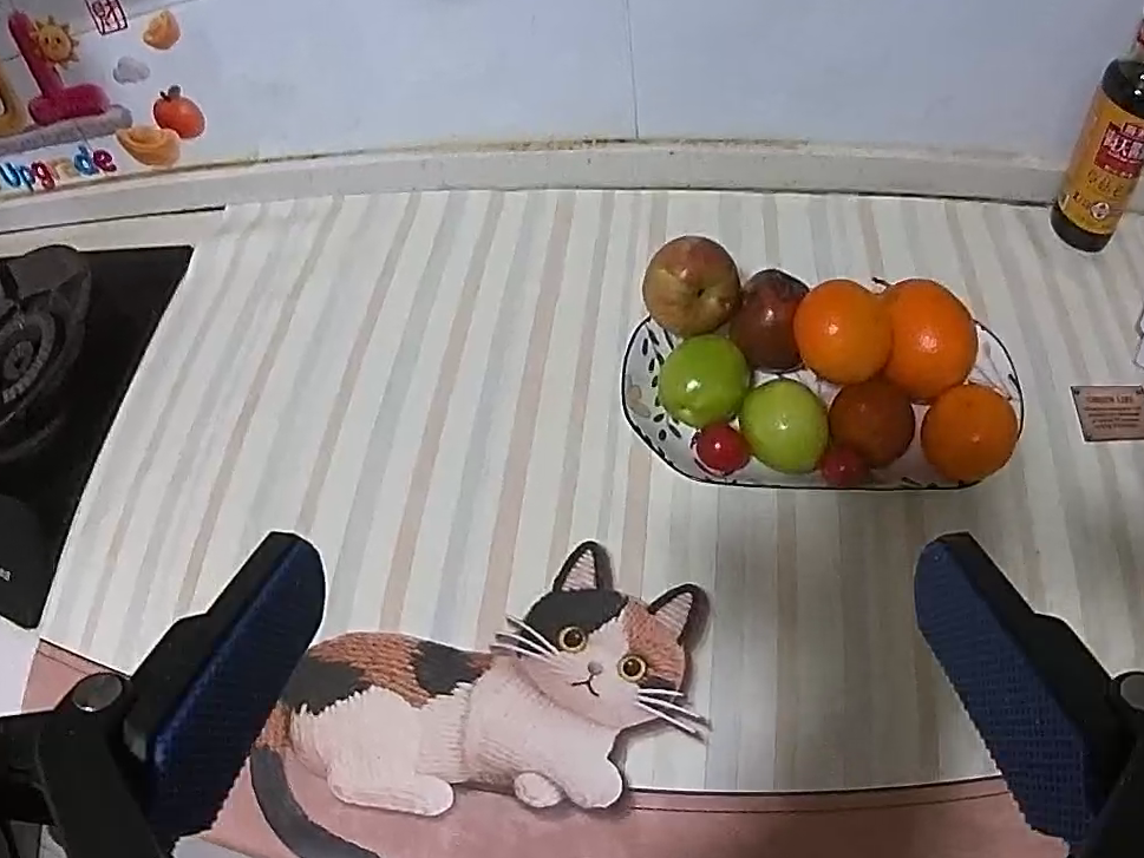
Prompt: If you widened the canvas to add room next to the dark sauce bottle seen at column 1131, row 102 on the side away from the red apple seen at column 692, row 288, which edge would you extend, left or right?
Options: left | right
Response: right

Prompt: Tap the red apple on its left side, camera view. Does the red apple end up closer or farther, relative to the dark sauce bottle seen at column 1131, row 102?
Options: closer | farther
Response: closer

